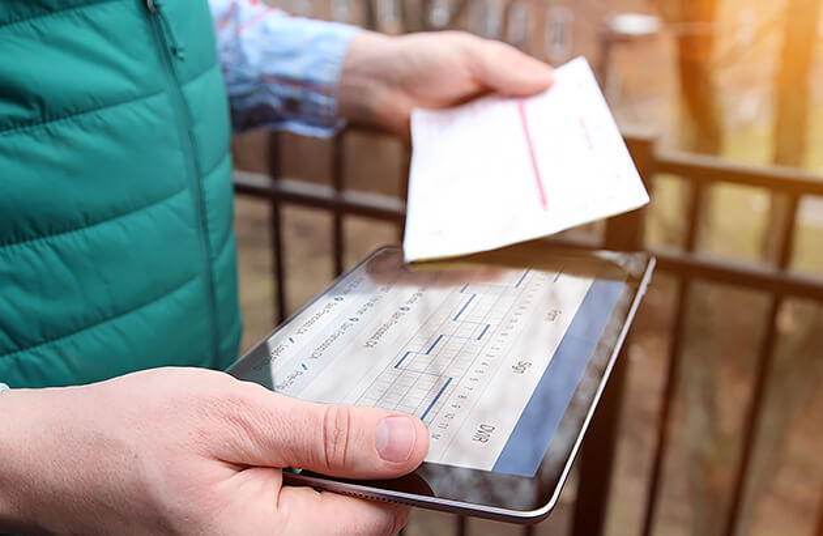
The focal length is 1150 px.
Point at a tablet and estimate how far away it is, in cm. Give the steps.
Position in the image: (464, 368)
Edge pixels: (229, 371), (617, 352)
Apparent size = √((617 - 229)² + (371 - 352)²) = 388 px
Real size ≈ 17.2 cm
Distance from the camera = focal length · real size / apparent size = 1150 · 17.2 / 388 = 51.0 cm
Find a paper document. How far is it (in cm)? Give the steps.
Position in the image: (516, 167)
Edge pixels: (409, 204), (621, 136)
Apparent size = √((621 - 409)² + (204 - 136)²) = 223 px
Real size ≈ 11.9 cm
Distance from the camera = focal length · real size / apparent size = 1150 · 11.9 / 223 = 61.4 cm
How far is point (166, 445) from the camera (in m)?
0.448
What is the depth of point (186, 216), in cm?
60.9
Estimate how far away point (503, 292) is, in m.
0.555
